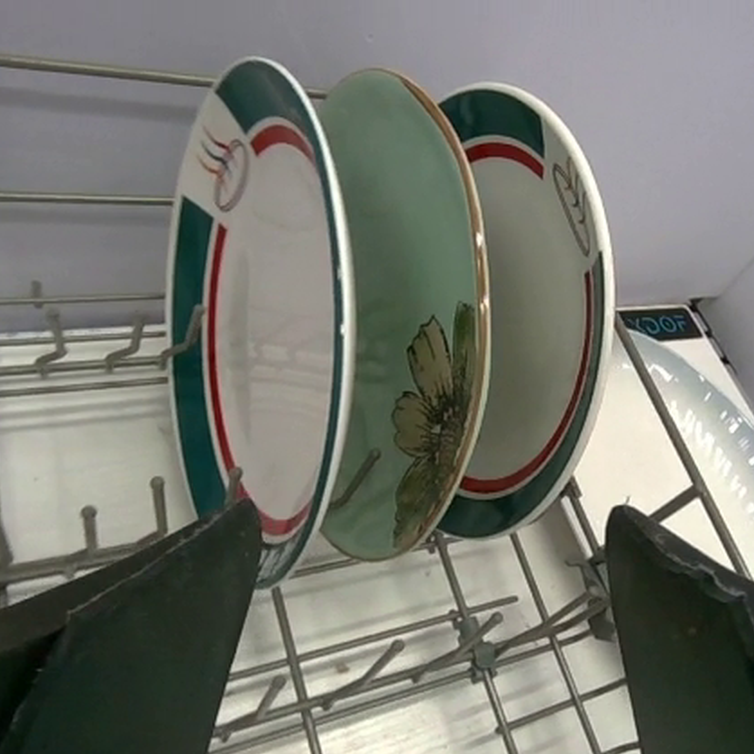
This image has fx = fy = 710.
Prompt: Is it true that the white green-rimmed plate @ (262, 260) is anywhere but the right half of the image?
Response: yes

Prompt: In photo terms, if a rope tied to the white green-rimmed plate @ (262, 260) is pulled rightwards, does the white green-rimmed plate @ (262, 260) move toward the centre or away from the centre?
Response: toward the centre

